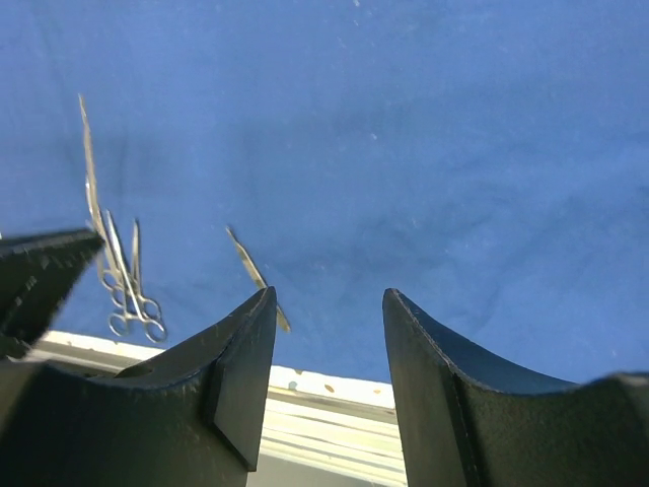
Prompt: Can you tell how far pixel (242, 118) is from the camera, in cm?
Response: 31.8 cm.

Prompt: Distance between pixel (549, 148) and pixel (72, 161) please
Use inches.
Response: 17.1 in.

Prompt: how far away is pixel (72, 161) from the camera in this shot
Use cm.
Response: 40.5 cm.

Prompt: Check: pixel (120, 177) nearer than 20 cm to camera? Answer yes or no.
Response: No.

